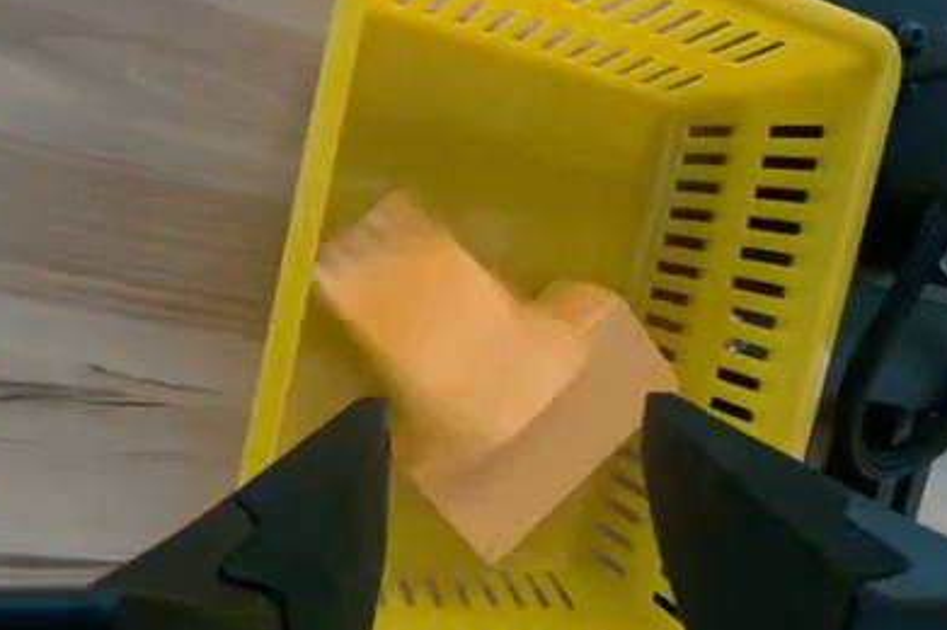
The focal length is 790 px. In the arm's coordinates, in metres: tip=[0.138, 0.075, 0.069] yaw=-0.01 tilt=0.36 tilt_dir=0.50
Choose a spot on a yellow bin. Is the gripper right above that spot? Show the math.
Yellow bin: at (386, 170)
Spot straight below the gripper: (419, 335)
Gap right in the picture ≈ 0.001 m
Gap up in the picture ≈ 0.032 m
Picture right, in the arm's axes = (cos(yaw), sin(yaw)) = (cos(-0.01), sin(-0.01)) = (1.000, -0.010)
Picture up, in the arm's axes = (-sin(yaw), cos(yaw)) = (0.010, 1.000)
Move = gap right × picture right + gap up × picture up = 0.001 × (1.000, -0.010) + 0.032 × (0.010, 1.000) = (0.001, 0.032) m
Target = tip + move = (0.138, 0.075) + (0.001, 0.032) = (0.139, 0.107) m
Length of the move = √(0.001² + 0.032²) = 0.032 m
Lined up (within 0.02 m)? 0.032 ≥ 0.02, so no
